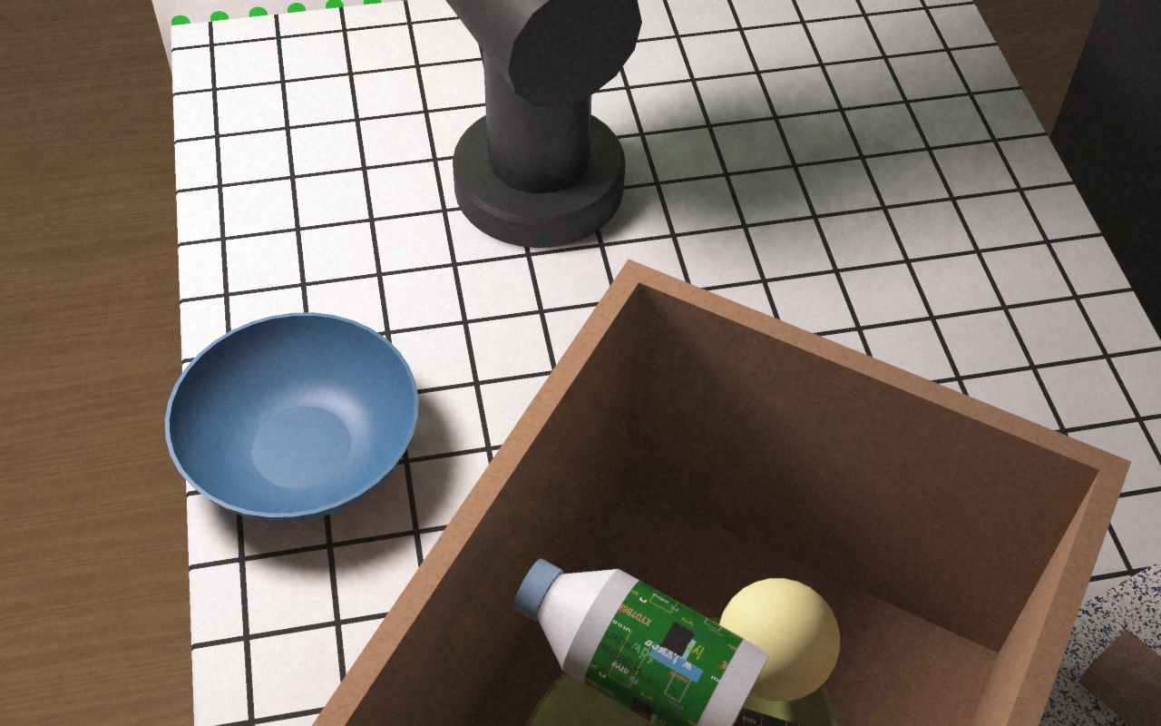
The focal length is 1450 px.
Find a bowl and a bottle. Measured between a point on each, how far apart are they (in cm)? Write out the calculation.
Bowl: at (292, 416), depth: about 104.5 cm
Bottle: at (641, 646), depth: about 71.5 cm
Gap across the image: about 25.9 cm
Depth gap = 104.5 - 71.5 = 33.0 cm
Total distance = sqrt(gap across the image^2 + depth gap^2) = sqrt(25.9^2 + 33.0^2) = 42.0 cm
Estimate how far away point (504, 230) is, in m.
1.139
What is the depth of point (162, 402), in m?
2.103
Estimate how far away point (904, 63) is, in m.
1.295
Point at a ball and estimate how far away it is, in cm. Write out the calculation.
Pixel: (785, 635)
Edge pixels: (759, 581), (810, 693)
Size in pixels = sqrt((810 - 759)^2 + (693 - 581)^2) = 123 px
True size: about 6.4 cm
Depth = focal length * true size / size in pixels = 1450 * 6.4 / 123 = 75.4 cm
